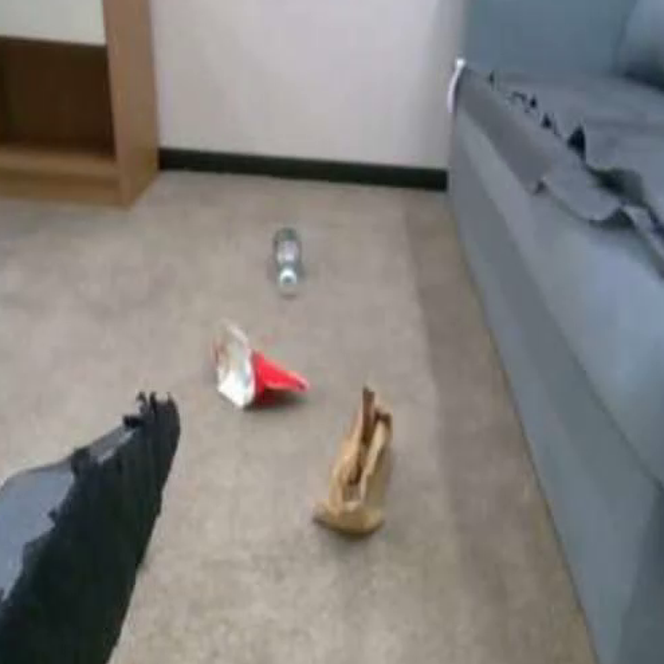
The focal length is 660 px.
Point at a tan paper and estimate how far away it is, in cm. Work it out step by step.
Location: (350, 509)
Opposite edges: (342, 531), (390, 415)
Size in the image = √((390 - 342)² + (531 - 415)²) = 126 px
Physical size ≈ 15.0 cm
Distance = focal length · physical size / size in the image = 660 · 15.0 / 126 = 78.6 cm
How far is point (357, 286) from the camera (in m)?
1.326
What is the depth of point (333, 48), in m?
1.785
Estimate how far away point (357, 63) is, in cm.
180.2
